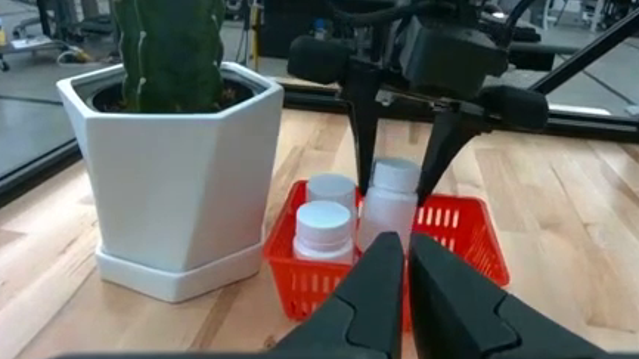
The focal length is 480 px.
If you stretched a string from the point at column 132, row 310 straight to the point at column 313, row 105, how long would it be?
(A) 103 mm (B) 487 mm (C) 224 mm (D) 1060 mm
B
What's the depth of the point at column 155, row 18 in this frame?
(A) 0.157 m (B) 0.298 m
B
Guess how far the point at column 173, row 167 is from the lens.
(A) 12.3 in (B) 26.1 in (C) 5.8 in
A
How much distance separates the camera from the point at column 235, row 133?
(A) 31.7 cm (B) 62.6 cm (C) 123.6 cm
A
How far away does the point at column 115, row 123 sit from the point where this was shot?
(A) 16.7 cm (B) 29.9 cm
B
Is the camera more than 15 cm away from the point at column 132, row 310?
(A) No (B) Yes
B
